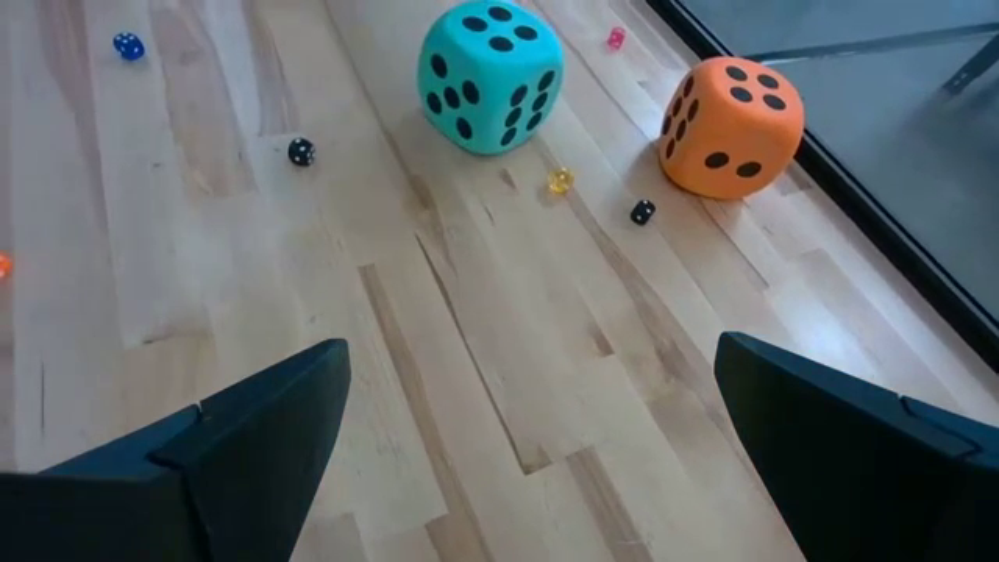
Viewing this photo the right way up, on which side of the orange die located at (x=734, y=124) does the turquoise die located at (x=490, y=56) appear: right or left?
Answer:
left
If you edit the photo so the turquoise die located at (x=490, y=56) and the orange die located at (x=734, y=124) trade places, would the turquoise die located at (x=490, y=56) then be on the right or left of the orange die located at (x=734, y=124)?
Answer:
right
